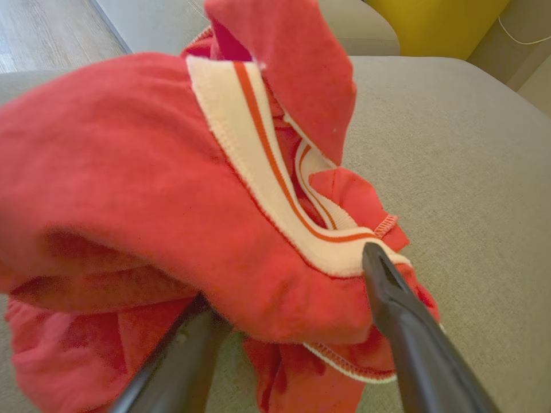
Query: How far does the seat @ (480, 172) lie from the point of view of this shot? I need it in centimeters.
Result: 29.9 centimeters
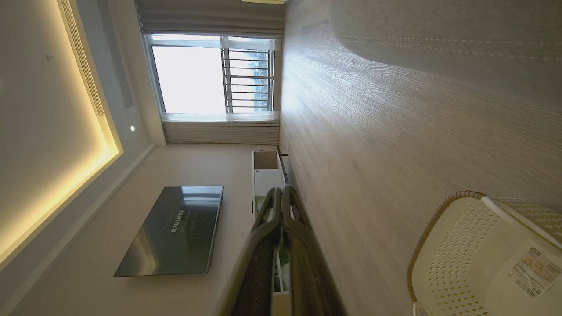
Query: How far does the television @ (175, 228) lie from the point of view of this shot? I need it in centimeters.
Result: 203.4 centimeters
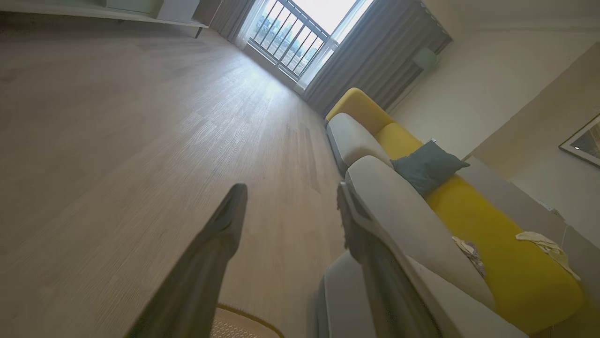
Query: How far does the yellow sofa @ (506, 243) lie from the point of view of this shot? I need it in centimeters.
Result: 118.7 centimeters
